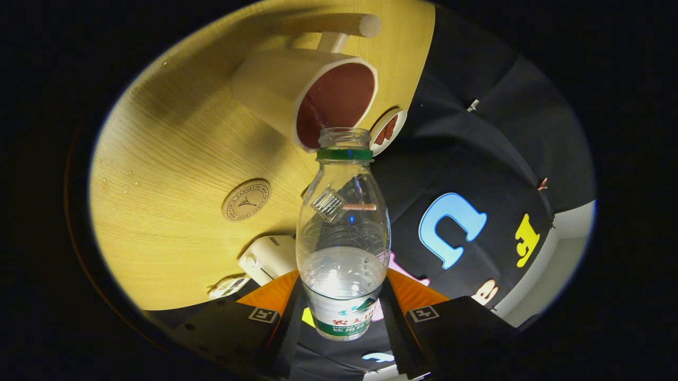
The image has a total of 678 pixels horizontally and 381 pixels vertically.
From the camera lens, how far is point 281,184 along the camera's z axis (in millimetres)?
316

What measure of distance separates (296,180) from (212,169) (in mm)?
204

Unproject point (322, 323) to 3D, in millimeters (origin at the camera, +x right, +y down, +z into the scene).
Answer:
(-15, 129, 105)

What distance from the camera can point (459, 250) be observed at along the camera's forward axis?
0.582 meters

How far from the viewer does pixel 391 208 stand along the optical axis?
0.654m

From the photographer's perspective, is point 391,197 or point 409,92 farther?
point 391,197

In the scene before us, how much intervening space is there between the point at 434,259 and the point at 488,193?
0.466m

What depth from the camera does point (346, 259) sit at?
0.294 feet

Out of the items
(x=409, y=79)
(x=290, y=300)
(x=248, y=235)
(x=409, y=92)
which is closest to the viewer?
(x=290, y=300)

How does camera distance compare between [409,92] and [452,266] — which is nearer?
[409,92]

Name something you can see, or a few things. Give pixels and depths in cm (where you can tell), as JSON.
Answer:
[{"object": "cream cup", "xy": [302, 92]}, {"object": "white box", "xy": [268, 258], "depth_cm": 33.7}, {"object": "round cork coaster", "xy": [246, 199], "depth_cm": 24.7}, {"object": "clear plastic bottle", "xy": [344, 228]}, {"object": "wooden desk", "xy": [175, 158]}]

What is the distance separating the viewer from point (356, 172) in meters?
0.094

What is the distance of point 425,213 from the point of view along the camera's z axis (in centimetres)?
63.8

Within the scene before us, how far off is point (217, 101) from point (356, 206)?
0.552 feet

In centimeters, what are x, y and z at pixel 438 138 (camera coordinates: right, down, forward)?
(49.6, -30.5, 73.8)

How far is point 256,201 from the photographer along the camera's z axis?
0.891ft

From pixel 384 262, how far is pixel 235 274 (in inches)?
19.79

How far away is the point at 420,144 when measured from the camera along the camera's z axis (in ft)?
2.406
